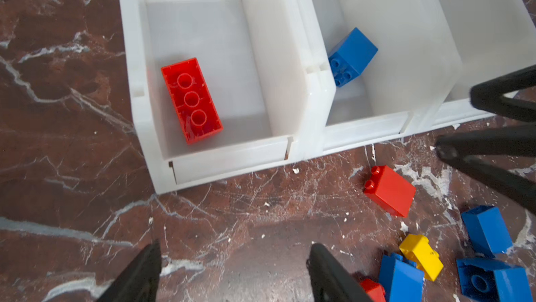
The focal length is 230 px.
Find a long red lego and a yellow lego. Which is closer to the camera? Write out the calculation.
Long red lego: at (193, 105), depth ≈ 19.0 cm
Yellow lego: at (417, 249), depth ≈ 21.5 cm
Comparison: 19.0 < 21.5
Closer: long red lego
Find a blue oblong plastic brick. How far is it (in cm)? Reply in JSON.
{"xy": [487, 230], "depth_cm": 23.5}
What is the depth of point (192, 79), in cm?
19.9
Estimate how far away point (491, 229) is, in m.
0.236
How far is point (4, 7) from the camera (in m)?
0.201
